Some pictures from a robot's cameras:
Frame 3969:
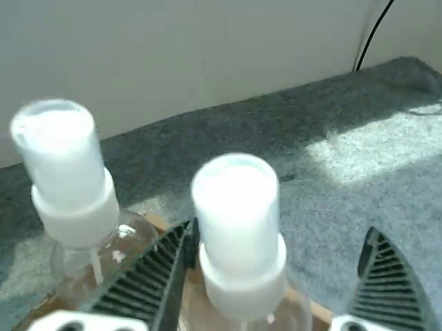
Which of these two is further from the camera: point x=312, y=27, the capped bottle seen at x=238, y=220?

point x=312, y=27

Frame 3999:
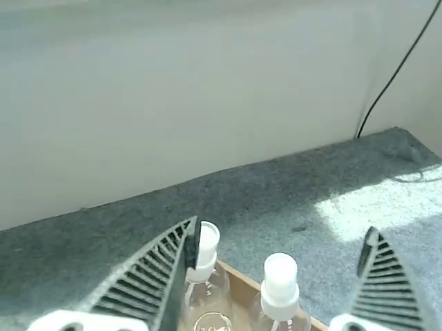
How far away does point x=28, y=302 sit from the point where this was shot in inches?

12.2 inches

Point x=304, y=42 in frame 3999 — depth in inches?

13.8 inches

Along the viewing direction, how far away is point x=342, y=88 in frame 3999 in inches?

16.1 inches

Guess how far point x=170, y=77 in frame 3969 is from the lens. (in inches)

11.8 inches

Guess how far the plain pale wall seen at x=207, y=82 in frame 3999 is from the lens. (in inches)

13.6 inches

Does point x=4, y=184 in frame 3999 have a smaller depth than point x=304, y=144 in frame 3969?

no

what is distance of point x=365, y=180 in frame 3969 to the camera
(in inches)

10.0 inches

